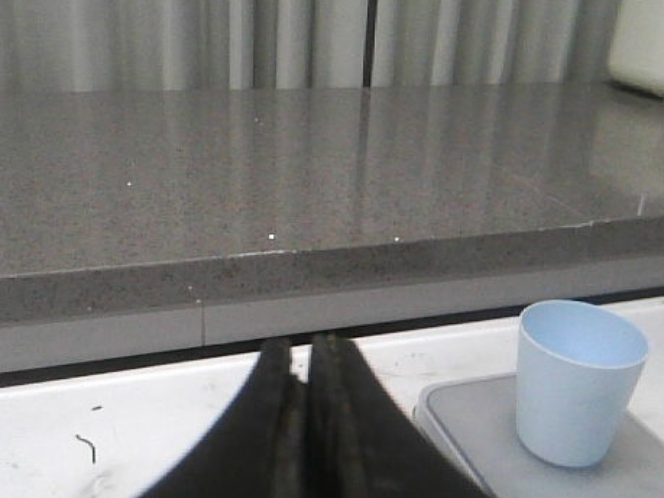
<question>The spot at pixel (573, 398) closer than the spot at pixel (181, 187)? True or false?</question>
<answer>true</answer>
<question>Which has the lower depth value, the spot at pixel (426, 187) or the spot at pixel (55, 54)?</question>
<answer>spot at pixel (426, 187)</answer>
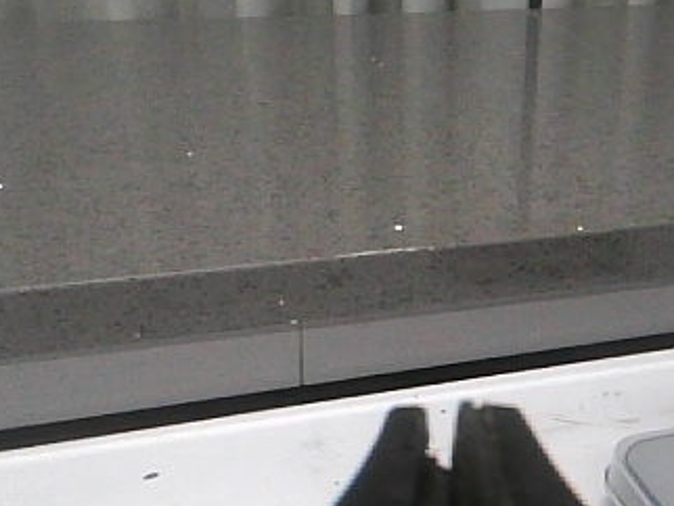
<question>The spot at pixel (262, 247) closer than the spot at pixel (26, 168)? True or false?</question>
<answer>true</answer>
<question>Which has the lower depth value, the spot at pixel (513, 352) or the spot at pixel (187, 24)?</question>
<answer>spot at pixel (513, 352)</answer>
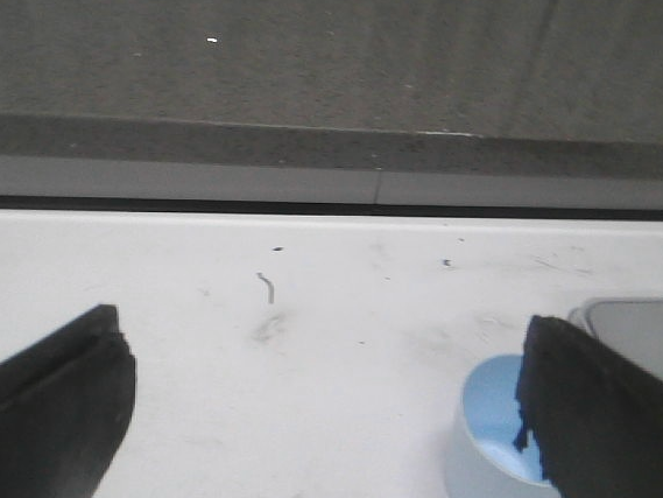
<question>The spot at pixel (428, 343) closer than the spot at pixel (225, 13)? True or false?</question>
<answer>true</answer>
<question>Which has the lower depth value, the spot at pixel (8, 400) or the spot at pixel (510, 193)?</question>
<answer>spot at pixel (8, 400)</answer>
